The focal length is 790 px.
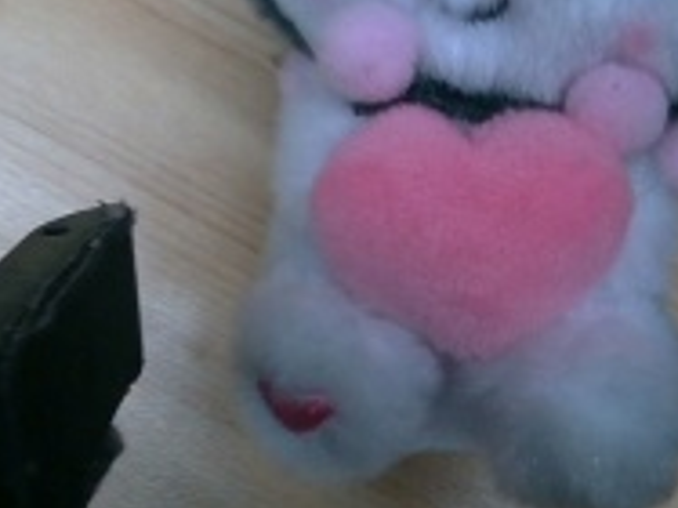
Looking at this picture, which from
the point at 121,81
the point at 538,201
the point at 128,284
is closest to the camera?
the point at 538,201

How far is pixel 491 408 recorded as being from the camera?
7.8 cm

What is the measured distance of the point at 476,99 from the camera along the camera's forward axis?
7.8cm

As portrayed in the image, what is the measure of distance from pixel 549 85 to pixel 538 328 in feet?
0.08

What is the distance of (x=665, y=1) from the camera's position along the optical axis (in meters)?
0.07

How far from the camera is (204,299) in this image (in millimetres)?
127

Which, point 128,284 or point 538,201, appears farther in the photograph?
point 128,284

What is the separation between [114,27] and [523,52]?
71 millimetres

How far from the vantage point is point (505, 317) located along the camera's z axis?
0.08 meters

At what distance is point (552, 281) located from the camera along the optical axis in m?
0.08

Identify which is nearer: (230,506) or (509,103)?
(509,103)

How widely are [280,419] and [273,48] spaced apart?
63mm

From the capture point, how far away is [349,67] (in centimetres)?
7.8

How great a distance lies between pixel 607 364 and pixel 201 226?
0.07 metres

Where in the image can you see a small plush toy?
(476, 154)

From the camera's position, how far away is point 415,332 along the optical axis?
0.08 m

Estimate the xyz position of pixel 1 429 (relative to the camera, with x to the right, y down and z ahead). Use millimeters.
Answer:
(-28, 14, 65)

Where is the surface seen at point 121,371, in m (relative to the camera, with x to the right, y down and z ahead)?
(-0.025, 0.014, 0.093)
